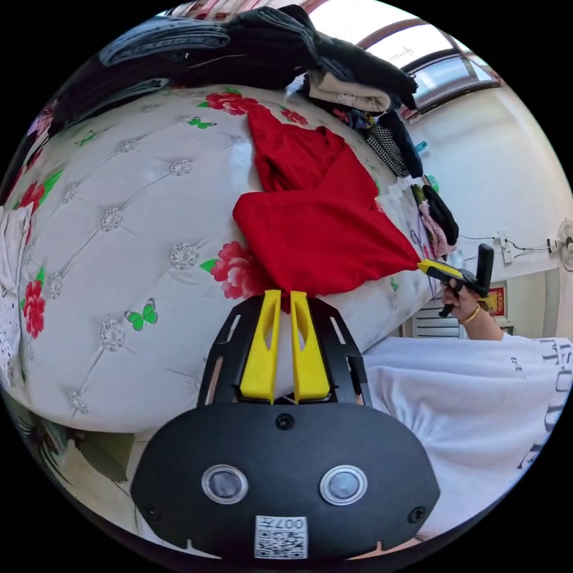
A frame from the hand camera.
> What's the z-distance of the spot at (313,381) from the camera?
The depth is 6.5 centimetres.
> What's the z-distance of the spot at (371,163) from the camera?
The depth is 48.7 centimetres.
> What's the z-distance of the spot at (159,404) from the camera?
The depth is 13.7 centimetres.
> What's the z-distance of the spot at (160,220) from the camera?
The depth is 17.0 centimetres.
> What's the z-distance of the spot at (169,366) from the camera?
The depth is 15.4 centimetres.
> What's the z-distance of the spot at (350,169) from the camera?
The depth is 35.8 centimetres.
